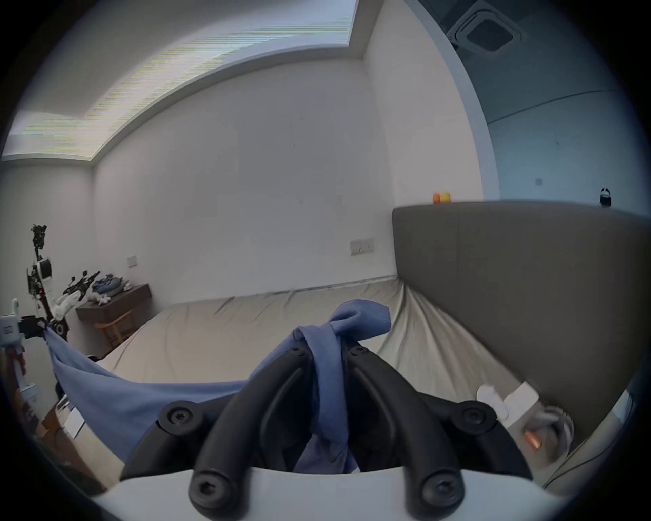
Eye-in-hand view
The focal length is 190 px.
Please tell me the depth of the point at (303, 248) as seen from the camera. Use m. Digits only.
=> 1.357
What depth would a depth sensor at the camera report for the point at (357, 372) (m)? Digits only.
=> 0.076
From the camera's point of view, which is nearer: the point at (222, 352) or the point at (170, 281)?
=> point at (222, 352)
